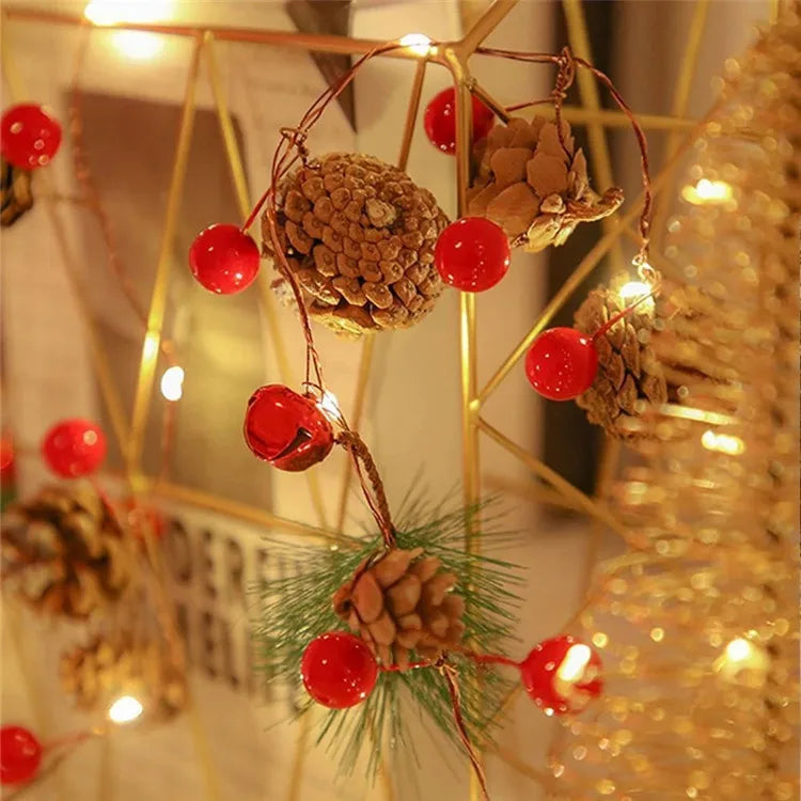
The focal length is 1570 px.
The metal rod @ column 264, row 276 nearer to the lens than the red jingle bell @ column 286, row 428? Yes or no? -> no
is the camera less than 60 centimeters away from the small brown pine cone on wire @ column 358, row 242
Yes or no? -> yes
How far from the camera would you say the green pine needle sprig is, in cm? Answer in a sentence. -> In this image, the depth of the green pine needle sprig is roughly 41.1 centimeters.
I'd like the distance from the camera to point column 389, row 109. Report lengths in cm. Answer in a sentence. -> Point column 389, row 109 has a depth from the camera of 45.8 centimeters.
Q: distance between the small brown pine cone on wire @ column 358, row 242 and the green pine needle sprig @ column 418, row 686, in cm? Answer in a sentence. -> The vector from the small brown pine cone on wire @ column 358, row 242 to the green pine needle sprig @ column 418, row 686 has a length of 11.8 centimeters.
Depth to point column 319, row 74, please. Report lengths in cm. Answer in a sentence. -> From the look of it, point column 319, row 74 is 46.1 centimeters from the camera.
